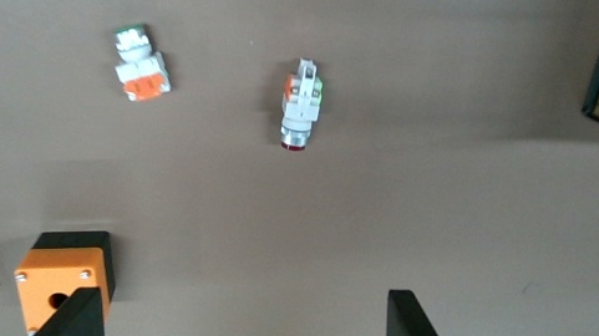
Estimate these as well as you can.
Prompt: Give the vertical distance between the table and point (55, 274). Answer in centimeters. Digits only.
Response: 6.2

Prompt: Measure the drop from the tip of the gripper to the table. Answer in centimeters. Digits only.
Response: 31.8

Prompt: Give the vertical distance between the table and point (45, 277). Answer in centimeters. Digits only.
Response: 6.2

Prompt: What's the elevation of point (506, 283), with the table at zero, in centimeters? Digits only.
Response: 0.0

